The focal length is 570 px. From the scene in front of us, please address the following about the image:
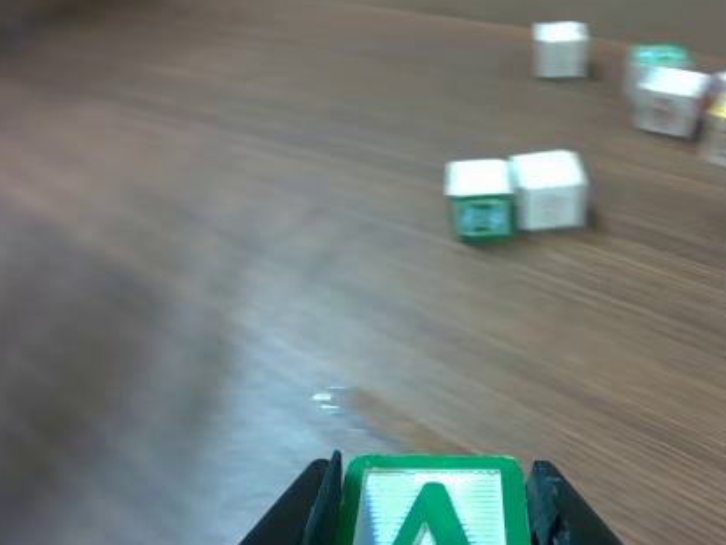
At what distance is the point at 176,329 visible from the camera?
297 mm

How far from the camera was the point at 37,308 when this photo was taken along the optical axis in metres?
0.333

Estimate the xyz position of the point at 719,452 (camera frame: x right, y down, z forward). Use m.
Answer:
(0.129, 0.066, 0.190)

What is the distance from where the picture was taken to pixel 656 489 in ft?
0.613

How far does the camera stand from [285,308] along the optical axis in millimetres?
293

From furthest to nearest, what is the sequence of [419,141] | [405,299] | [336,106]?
[336,106] > [419,141] > [405,299]

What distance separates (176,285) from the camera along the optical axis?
0.323m

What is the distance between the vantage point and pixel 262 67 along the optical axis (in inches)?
20.59

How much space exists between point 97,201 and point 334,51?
24.4 centimetres

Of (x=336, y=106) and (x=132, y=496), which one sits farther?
(x=336, y=106)

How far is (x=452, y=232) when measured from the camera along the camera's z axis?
308mm

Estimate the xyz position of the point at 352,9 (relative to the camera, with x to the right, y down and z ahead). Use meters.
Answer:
(-0.009, -0.271, 0.597)

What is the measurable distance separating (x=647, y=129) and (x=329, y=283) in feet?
0.726

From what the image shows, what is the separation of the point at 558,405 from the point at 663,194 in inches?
5.97

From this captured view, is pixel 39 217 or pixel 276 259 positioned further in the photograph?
pixel 39 217

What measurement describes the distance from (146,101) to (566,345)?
425 mm

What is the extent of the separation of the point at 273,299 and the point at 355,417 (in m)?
0.088

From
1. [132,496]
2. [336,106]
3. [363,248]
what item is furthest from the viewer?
[336,106]

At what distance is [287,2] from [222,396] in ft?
1.711

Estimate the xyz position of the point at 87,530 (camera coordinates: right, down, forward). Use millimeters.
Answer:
(-103, 97, 227)

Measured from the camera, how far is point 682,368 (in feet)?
0.714

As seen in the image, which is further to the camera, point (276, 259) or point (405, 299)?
point (276, 259)

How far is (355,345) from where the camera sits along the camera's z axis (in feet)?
0.869
